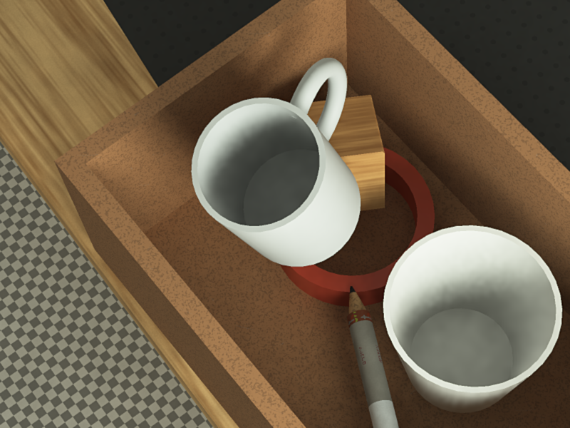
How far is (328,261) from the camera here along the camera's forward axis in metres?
0.810

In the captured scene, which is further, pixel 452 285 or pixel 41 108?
pixel 41 108

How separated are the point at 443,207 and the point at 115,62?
231mm

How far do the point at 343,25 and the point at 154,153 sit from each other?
0.135 metres

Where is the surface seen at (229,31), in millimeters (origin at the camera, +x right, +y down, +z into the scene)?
(-36, -118, 882)

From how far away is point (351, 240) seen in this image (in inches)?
32.08

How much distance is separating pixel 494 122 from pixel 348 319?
0.458ft

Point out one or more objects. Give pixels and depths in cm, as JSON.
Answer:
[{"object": "mug", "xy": [280, 172], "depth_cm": 74.3}]

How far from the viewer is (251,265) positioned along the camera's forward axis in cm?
81.2

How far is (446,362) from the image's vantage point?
77.7 centimetres

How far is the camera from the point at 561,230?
72.1cm

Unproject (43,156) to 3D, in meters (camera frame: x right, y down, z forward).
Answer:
(-0.151, -0.036, 0.852)

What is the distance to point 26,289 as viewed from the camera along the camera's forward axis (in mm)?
1620

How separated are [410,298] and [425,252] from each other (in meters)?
0.035

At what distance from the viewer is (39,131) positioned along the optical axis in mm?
859

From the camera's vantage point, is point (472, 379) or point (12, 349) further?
point (12, 349)

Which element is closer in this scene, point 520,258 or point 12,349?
point 520,258

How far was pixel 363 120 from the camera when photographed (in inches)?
30.04
